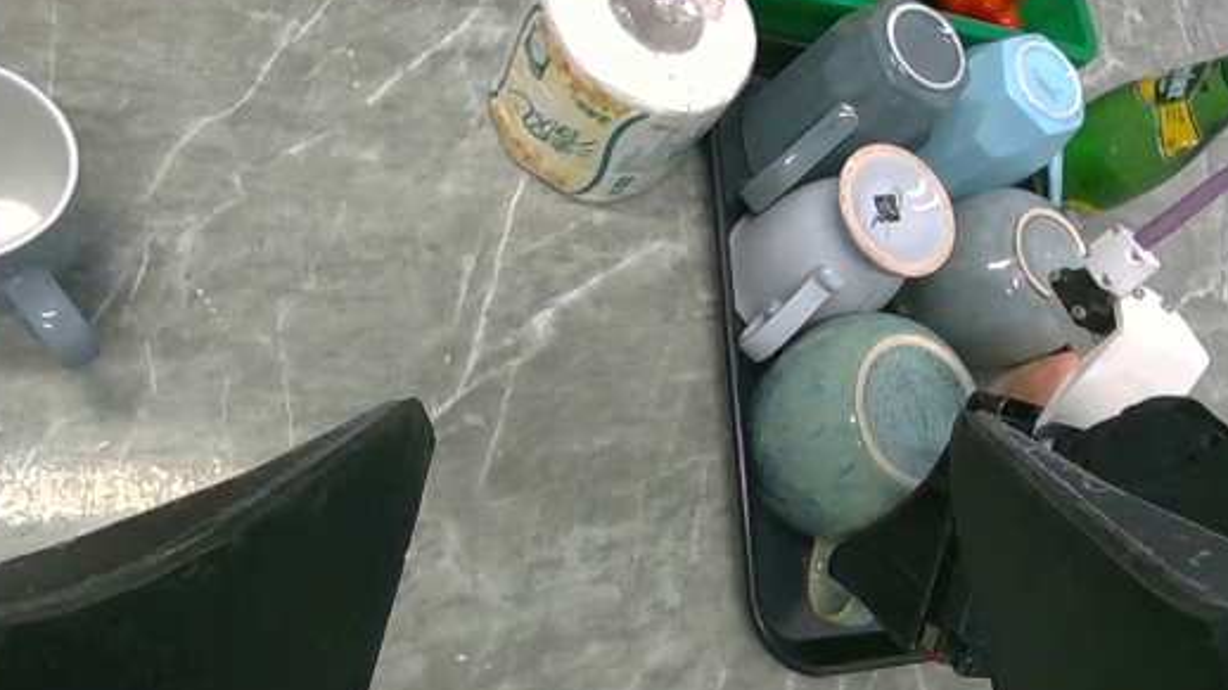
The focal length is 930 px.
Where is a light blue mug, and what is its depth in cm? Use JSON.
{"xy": [22, 148], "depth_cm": 31.8}
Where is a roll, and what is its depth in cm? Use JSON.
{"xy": [634, 48], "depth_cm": 39.0}
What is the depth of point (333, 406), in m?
0.384
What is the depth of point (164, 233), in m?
0.373
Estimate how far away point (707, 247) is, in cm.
49.3
